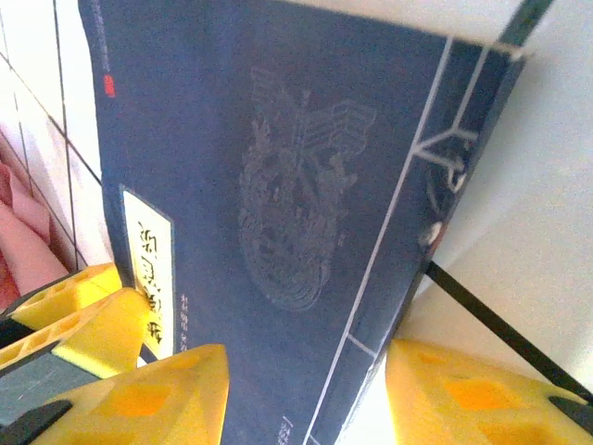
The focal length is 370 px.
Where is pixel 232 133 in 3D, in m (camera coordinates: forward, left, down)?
(0.095, 0.017, -0.024)

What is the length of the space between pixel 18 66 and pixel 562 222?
1.055ft

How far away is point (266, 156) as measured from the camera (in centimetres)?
8.9

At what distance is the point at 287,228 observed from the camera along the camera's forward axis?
92 mm

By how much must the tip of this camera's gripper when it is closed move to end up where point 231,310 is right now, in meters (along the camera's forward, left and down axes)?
(0.031, 0.024, -0.006)

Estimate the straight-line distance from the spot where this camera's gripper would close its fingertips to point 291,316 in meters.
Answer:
0.014

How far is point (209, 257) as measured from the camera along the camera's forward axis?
0.123 m

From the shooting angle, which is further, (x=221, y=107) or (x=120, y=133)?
(x=120, y=133)

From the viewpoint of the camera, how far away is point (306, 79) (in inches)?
2.95

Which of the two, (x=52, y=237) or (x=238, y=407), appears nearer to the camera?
(x=238, y=407)

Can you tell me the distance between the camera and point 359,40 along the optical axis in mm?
65

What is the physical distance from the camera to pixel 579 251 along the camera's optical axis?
60 millimetres

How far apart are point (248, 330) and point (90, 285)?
113mm

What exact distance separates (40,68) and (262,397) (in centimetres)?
23.1

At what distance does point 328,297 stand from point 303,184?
28mm

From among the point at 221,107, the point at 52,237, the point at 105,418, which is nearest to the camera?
the point at 105,418

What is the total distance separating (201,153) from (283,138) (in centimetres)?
3.4

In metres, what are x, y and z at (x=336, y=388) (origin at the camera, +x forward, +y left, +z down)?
(0.099, -0.011, 0.044)

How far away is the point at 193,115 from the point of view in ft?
0.338

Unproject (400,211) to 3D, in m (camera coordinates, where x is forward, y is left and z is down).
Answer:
(0.072, -0.020, -0.003)

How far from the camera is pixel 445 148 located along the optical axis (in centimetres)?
6.2

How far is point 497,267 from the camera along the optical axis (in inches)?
2.77

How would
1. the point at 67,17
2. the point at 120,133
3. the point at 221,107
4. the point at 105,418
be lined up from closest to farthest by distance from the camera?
the point at 105,418
the point at 221,107
the point at 120,133
the point at 67,17

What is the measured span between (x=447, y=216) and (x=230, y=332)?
0.298 feet

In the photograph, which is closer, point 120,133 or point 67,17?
point 120,133

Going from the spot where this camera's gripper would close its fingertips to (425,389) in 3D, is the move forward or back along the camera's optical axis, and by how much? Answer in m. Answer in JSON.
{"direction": "back", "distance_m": 0.027}

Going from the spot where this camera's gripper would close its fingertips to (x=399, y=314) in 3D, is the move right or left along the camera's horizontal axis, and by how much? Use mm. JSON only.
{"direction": "right", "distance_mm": 21}
